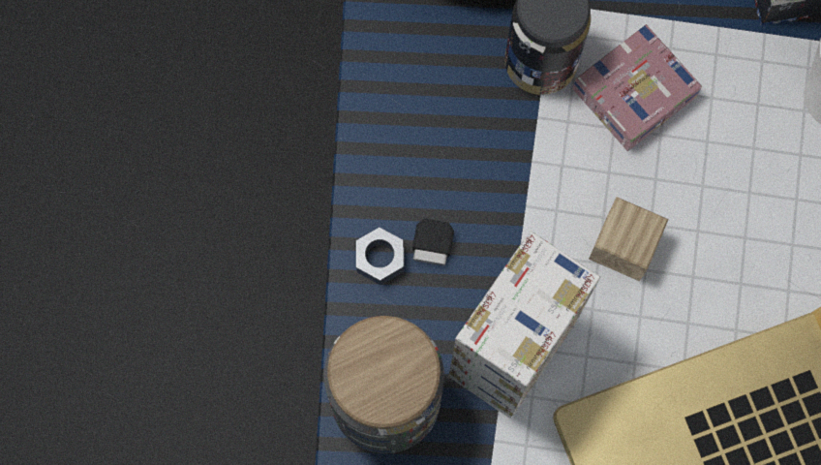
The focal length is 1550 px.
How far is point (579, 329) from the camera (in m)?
1.280
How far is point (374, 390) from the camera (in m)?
1.125
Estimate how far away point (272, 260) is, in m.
1.922
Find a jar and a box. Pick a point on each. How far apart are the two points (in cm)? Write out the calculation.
Jar: pixel (546, 43), depth ≈ 121.9 cm
Box: pixel (521, 324), depth ≈ 110.9 cm
Gap in the image plane ≈ 21.6 cm
Depth gap = 121.9 - 110.9 = 11.0 cm
Total distance = sqrt(gap in the image plane^2 + depth gap^2) = sqrt(21.6^2 + 11.0^2) = 24.2 cm
